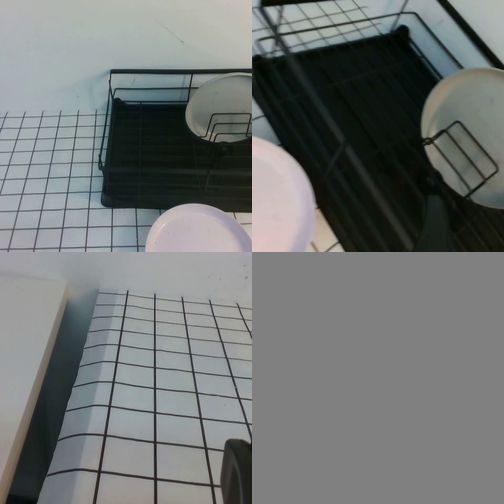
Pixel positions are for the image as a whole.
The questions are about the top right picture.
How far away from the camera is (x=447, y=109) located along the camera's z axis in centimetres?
47.6

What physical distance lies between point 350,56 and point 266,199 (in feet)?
0.95

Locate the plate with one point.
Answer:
[503,120]

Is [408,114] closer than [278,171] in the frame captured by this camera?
No

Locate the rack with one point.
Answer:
(352,105)

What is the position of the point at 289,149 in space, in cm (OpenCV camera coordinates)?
(-11.9, 3.2, 42.7)

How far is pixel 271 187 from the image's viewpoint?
1.249 feet

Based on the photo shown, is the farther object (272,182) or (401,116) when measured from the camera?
(401,116)

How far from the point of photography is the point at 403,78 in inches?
22.77

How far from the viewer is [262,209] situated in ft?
1.20

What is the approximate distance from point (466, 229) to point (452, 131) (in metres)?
0.15

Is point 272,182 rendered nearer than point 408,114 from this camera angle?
Yes

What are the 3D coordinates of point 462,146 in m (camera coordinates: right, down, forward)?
(0.126, 0.031, 0.471)

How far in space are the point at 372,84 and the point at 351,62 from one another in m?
0.06

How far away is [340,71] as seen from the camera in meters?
0.53

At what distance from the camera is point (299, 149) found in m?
0.42

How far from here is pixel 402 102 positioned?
54.6cm

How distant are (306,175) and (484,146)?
9.98 inches

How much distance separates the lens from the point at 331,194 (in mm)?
404
